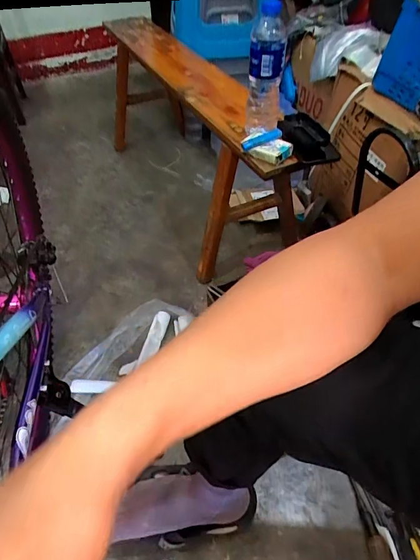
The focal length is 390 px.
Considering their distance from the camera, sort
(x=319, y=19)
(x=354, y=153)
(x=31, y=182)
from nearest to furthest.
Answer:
1. (x=31, y=182)
2. (x=354, y=153)
3. (x=319, y=19)

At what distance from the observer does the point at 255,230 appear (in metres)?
1.177

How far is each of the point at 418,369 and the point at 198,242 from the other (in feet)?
2.930

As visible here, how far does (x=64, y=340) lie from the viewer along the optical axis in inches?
36.57

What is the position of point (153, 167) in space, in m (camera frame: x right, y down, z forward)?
(-0.209, -0.418, 1.432)

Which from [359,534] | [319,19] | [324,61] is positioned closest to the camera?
[359,534]

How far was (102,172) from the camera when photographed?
1439 mm

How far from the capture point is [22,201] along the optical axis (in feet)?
2.474

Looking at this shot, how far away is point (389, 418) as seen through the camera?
307 millimetres

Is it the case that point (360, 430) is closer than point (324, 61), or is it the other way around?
point (360, 430)

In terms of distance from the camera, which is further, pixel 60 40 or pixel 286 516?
pixel 60 40

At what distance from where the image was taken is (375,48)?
1.015 meters

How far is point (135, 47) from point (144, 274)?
0.612 meters

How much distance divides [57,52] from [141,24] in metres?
0.773

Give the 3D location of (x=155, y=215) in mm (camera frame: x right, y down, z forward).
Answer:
(-172, -206, 1232)

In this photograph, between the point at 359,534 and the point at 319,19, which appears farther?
the point at 319,19

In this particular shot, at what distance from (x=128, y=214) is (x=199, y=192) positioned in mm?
263

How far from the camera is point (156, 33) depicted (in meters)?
1.125

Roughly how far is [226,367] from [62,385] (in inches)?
17.69

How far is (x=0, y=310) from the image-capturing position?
1.903 ft

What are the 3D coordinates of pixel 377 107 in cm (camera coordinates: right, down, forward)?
(38.4, -39.4, 88.5)

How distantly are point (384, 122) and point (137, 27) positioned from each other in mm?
791

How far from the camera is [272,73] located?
70.8cm
